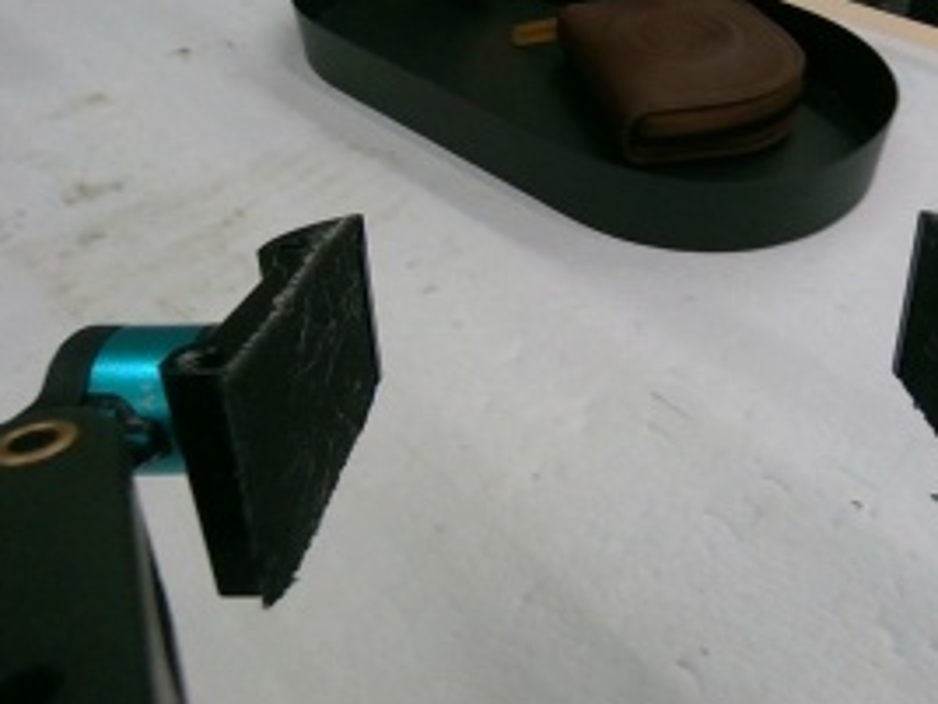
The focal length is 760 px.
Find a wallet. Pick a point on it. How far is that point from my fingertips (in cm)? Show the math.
Where the fingertips would meet: pixel (636, 348), depth ≈ 11.2 cm
Wallet: pixel (684, 71), depth ≈ 29.8 cm
Forward = object depth − fingertip depth = 29.8 − 11.2 = 18.6 cm
Right of the fingertips ≈ 3.3 cm
Down from the fingertips ≈ -9.7 cm
Total distance = √(forward² + right² + down²) = √(18.6² + 3.3² + (-9.7)²) = 21.2 cm
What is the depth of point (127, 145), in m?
0.31
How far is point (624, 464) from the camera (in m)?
0.20
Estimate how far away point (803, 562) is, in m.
0.18
